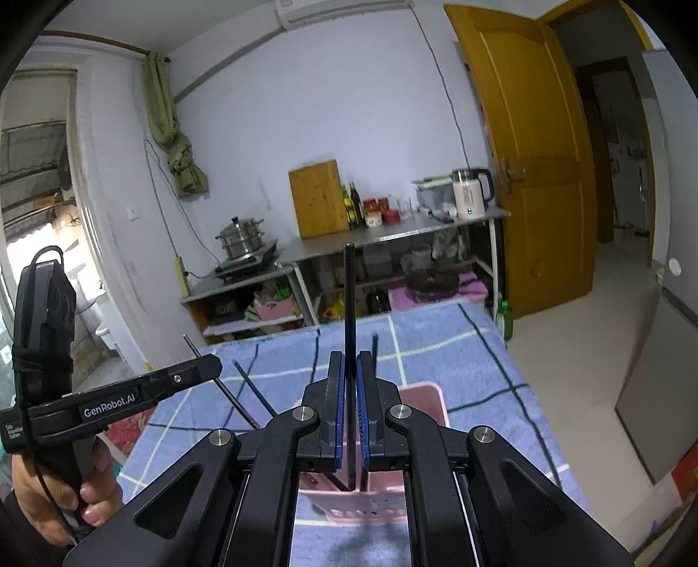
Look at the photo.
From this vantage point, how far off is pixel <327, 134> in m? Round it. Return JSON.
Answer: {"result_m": 1.4}
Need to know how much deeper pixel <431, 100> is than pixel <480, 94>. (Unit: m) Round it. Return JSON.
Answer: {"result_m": 0.3}
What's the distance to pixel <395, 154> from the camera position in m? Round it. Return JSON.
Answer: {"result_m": 1.4}
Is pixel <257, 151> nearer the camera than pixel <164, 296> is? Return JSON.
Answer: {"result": false}
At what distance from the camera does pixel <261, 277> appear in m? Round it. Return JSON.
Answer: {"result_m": 1.3}
